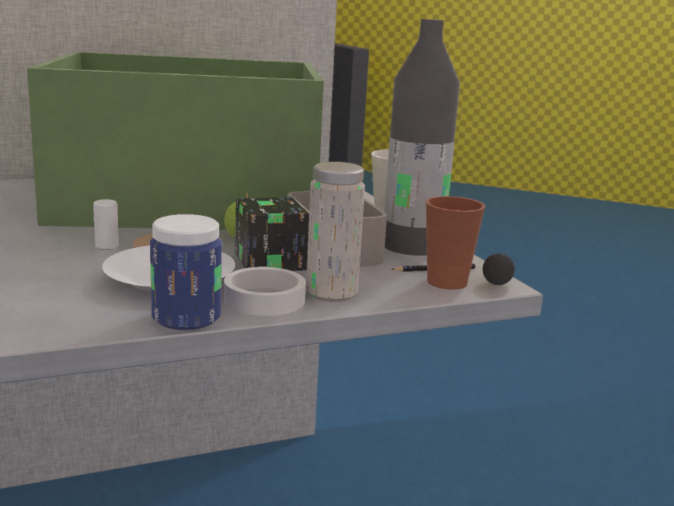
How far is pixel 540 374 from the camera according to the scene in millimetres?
2159

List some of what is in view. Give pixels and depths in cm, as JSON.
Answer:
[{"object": "jar", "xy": [334, 231], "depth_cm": 86.9}, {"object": "cup", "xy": [452, 239], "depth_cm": 93.3}, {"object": "cylinder", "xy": [105, 224], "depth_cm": 102.2}]

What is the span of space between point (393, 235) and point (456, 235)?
0.167m

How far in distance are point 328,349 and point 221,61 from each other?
3.565 ft

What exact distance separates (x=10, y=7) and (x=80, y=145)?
0.378 metres

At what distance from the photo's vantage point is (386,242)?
1.101 metres

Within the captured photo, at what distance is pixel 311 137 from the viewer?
111.7 centimetres

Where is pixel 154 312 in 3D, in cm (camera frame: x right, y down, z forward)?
(-18.8, 6.1, 80.7)

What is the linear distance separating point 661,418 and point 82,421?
54.38 inches

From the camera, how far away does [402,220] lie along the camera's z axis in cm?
107.0

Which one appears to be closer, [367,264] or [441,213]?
[441,213]

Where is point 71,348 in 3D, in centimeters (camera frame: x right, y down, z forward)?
(-25.6, 9.2, 75.4)

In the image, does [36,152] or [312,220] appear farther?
[36,152]

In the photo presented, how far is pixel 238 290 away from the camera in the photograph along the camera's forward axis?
0.853 meters

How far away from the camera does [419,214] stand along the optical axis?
41.81 inches

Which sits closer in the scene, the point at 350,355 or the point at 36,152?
the point at 36,152

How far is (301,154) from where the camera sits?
1.124m

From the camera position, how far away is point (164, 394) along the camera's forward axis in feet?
5.325
